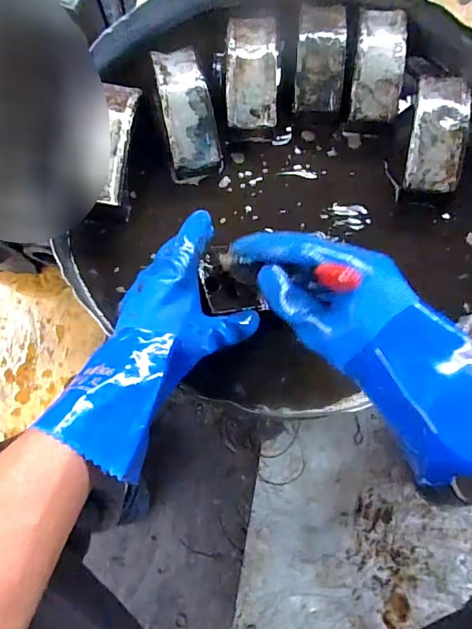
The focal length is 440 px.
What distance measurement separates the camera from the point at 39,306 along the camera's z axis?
919mm

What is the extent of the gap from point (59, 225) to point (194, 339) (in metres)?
0.233

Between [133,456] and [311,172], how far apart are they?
1.354 feet

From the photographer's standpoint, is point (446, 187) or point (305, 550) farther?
point (305, 550)

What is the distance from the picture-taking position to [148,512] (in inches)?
30.87

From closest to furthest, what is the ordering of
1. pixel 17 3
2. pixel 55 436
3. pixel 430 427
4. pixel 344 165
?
pixel 430 427 < pixel 55 436 < pixel 344 165 < pixel 17 3

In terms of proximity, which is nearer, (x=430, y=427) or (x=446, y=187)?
(x=430, y=427)

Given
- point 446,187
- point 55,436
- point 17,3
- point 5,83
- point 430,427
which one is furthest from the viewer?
point 5,83

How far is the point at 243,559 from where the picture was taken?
0.750m

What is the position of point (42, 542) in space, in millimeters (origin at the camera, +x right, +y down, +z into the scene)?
(-129, 152, 292)

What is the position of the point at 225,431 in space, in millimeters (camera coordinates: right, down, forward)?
(-19, 215, 805)

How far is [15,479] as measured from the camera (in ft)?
0.974

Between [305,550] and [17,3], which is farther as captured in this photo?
[305,550]

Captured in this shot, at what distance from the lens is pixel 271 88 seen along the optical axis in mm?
543

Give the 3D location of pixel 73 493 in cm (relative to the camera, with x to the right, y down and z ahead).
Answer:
(-11.8, 13.0, 31.7)

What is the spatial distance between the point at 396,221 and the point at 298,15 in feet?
0.972

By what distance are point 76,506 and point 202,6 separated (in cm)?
61.8

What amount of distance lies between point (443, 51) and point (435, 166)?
6.90 inches

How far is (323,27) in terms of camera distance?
0.553m

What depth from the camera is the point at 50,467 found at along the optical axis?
12.15 inches

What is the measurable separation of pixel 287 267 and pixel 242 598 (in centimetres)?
65.0

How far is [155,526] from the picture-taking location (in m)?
0.782

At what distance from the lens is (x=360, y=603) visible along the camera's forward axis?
0.736 meters
